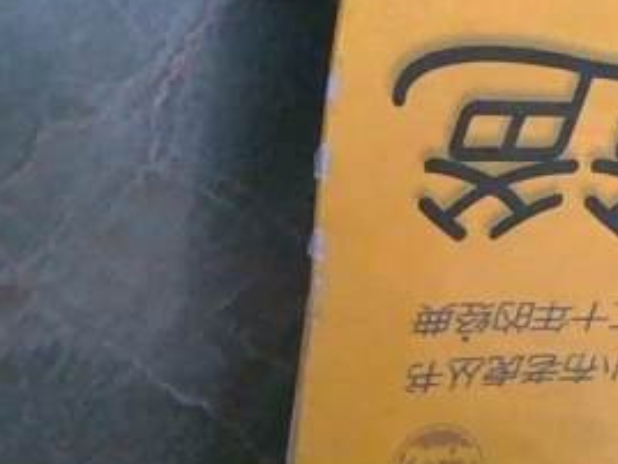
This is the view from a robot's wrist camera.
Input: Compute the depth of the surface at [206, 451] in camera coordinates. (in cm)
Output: About 8.4 centimeters.
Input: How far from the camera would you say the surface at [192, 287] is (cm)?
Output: About 8.3 centimeters.
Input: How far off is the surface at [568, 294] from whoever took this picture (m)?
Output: About 0.076 meters.
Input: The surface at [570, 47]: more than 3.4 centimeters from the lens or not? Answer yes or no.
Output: Yes.
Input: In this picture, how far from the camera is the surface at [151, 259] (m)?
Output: About 0.081 meters.
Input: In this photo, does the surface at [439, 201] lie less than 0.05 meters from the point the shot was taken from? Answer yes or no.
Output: No.
